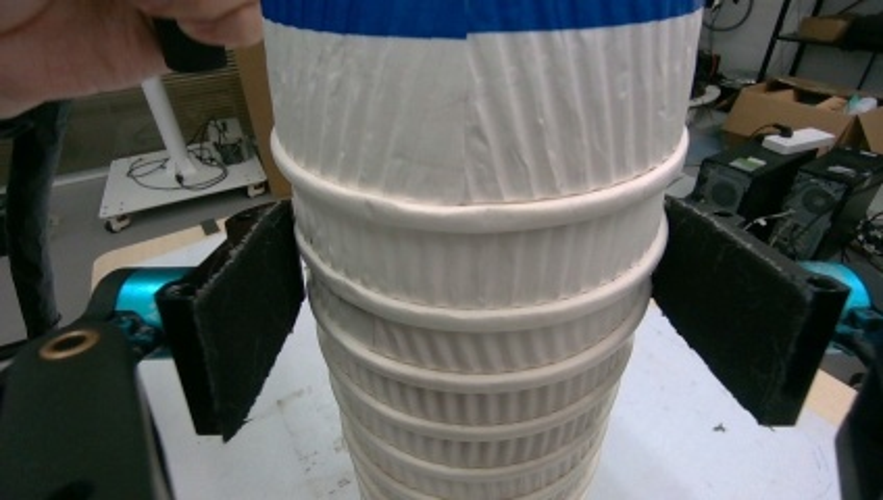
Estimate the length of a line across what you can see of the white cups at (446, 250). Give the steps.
Actual size ≈ 6.5 cm
Edge pixels: (300, 250), (663, 250)
Apparent size = 663 − 300 = 363 px
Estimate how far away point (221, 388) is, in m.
0.07
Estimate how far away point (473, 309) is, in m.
0.07
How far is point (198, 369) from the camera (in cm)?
6.9
